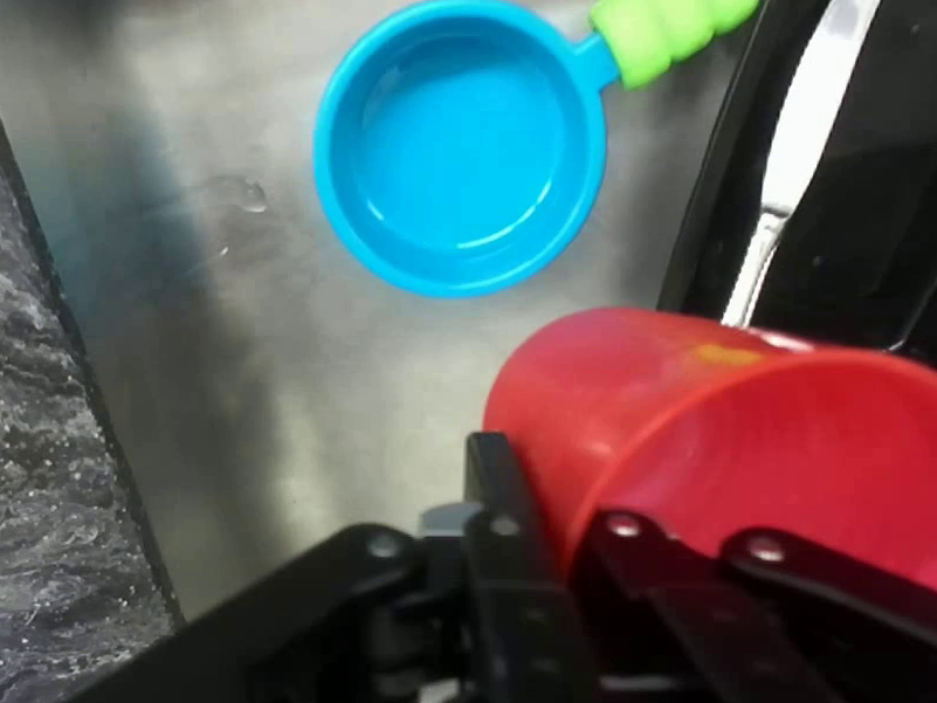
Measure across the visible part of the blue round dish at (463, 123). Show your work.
Real size ≈ 11.8 cm
Edges: (318, 118), (601, 174)
Size in pixels = √((601 − 318)² + (174 − 118)²) = 288 px
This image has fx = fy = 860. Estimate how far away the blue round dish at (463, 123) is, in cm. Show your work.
Depth = focal length × real size / size in pixels = 860 × 11.8 / 288 = 35.2 cm
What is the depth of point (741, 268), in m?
0.375
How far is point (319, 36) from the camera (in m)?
0.368
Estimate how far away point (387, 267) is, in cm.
36.5
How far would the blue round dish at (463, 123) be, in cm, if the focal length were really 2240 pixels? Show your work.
Depth = focal length × real size / size in pixels = 2240 × 11.8 / 288 = 91.8 cm
